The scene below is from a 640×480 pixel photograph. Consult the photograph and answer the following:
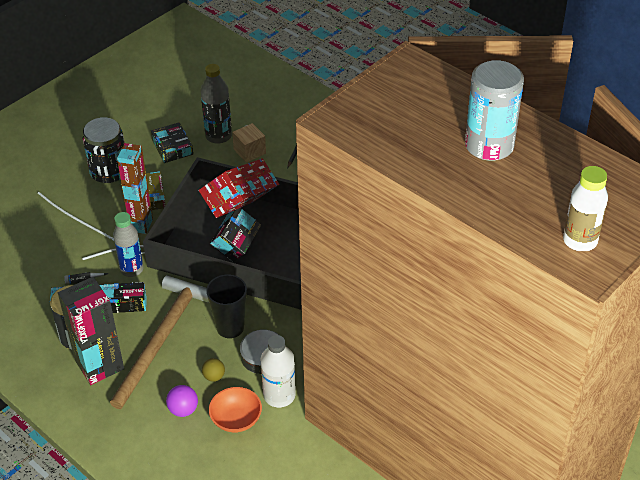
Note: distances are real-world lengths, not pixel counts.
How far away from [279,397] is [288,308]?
23.7 cm

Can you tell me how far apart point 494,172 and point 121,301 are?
3.209 ft

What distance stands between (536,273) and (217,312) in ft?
2.92

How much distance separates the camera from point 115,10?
287.5 cm

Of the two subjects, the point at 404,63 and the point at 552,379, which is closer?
the point at 552,379

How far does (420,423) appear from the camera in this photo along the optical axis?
1883 mm

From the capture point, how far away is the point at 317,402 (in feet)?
6.87

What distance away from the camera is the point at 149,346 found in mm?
2249

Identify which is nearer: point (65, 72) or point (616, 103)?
point (616, 103)

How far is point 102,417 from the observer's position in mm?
2170

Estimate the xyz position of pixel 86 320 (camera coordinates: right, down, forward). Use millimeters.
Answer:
(-408, 141, 2100)

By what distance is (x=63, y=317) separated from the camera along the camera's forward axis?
2204 mm

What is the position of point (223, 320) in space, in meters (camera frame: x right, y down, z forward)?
(-0.180, 0.151, 2.246)

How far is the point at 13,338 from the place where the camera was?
2.30m

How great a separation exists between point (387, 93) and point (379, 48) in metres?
2.78

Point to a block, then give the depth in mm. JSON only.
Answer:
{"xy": [249, 142], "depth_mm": 2599}

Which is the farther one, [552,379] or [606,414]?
[606,414]

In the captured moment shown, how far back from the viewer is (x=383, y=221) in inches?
64.61
